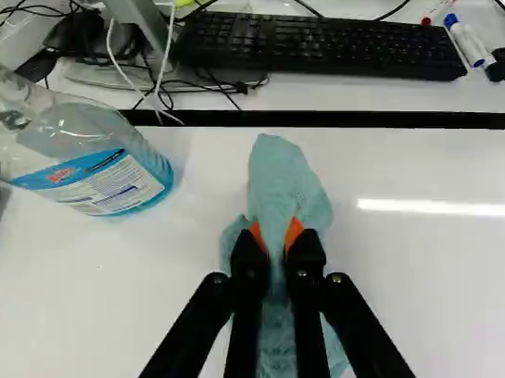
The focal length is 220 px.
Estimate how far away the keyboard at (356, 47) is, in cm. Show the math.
Real size ≈ 43.2 cm
Edges: (179, 38), (458, 53)
Size in pixels = sqrt((458 - 179)^2 + (53 - 38)^2) = 279 px
Distance = focal length * real size / size in pixels = 220 * 43.2 / 279 = 34.1 cm
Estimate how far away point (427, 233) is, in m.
0.26
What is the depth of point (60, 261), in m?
0.26
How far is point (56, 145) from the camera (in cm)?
16.6
